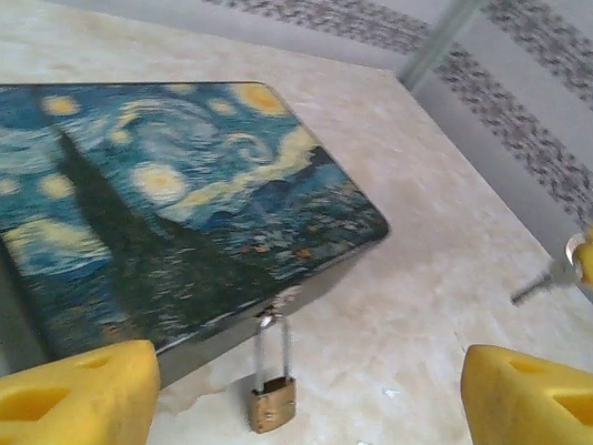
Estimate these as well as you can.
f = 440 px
how much further forward from fingertips to the small brass padlock
In millimetres, please. Tell me briefly.

About 118 mm.

I need to line up with the small brass padlock. How far sideways (millimetres)? Tell me briefly.

Should be 23 mm to the left.

